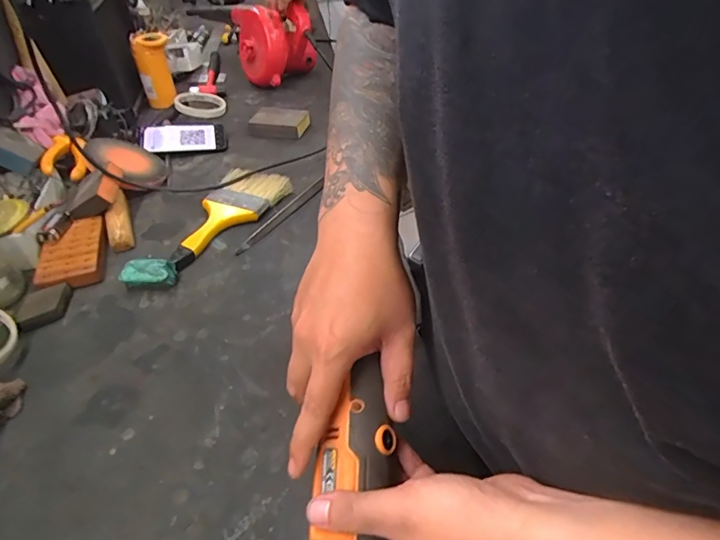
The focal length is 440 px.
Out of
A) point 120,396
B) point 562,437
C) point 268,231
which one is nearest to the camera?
point 562,437

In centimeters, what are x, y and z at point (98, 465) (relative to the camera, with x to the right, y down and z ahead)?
(-24.4, 18.2, 40.6)

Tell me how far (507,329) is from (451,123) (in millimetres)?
103

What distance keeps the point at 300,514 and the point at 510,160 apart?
33.5 centimetres

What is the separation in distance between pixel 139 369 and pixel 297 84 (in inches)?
30.16

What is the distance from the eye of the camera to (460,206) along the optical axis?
21.4 centimetres

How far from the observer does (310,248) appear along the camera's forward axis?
0.617m

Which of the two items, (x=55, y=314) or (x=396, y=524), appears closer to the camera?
(x=396, y=524)

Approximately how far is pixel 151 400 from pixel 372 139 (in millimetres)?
351

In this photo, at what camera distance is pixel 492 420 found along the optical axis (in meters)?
0.261

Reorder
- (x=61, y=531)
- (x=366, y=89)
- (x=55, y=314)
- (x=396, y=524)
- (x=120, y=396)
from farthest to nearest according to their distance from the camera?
(x=55, y=314)
(x=120, y=396)
(x=61, y=531)
(x=366, y=89)
(x=396, y=524)

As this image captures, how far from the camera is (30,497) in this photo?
385 millimetres

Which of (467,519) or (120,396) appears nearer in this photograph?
(467,519)

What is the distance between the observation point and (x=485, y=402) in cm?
25.9

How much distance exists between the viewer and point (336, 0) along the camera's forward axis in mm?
2536

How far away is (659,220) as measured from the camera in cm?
14.1

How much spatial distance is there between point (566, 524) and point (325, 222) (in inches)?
8.80

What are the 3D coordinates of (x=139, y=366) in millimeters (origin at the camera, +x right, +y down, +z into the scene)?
(-246, 107, 486)

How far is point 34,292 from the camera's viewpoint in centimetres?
54.6

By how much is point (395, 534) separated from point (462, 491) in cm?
4.4

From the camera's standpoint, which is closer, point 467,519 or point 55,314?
point 467,519

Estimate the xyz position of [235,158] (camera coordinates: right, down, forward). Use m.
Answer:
(-0.230, -0.206, 0.807)

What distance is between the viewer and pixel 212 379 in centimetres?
47.0
